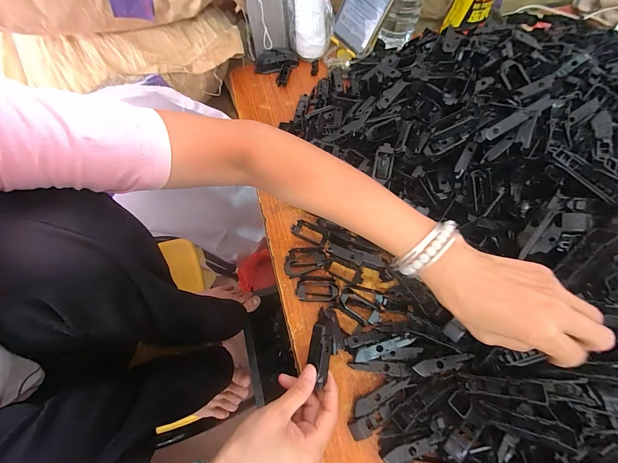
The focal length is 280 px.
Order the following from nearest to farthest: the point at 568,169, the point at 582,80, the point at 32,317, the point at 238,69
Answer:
the point at 32,317, the point at 568,169, the point at 582,80, the point at 238,69

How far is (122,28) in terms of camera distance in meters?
0.45

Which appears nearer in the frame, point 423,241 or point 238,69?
point 423,241

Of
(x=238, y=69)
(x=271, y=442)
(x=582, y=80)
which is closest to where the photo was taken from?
(x=271, y=442)

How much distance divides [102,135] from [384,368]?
1.042 ft

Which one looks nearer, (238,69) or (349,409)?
(349,409)

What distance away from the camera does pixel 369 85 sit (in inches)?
16.96

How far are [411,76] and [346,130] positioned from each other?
0.358ft

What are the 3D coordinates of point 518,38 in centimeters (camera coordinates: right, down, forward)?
(23.9, -22.0, 31.4)

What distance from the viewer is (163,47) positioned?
474mm

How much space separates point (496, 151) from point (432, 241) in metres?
0.14

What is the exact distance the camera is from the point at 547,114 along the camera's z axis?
0.30 m

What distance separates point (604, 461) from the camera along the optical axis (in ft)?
0.75

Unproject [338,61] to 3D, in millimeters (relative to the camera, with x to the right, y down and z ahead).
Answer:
(53, -309, 500)

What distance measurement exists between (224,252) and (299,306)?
53.1 centimetres

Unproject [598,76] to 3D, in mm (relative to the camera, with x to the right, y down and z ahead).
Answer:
(325, -174, 310)

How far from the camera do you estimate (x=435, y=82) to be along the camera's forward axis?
0.33m

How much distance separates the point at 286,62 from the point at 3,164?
44.6cm

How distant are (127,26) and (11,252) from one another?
461mm

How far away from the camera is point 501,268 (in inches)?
8.54

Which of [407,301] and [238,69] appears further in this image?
[238,69]

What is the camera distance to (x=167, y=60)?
48.2 cm

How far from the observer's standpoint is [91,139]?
0.18 meters
